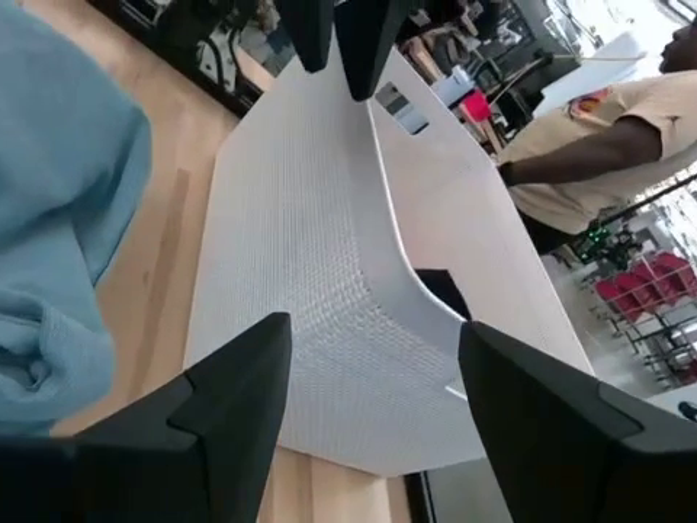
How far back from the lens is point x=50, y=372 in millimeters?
202 millimetres
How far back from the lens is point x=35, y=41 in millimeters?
300 millimetres
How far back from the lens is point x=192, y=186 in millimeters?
475 millimetres
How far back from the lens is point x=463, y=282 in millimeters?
553 millimetres
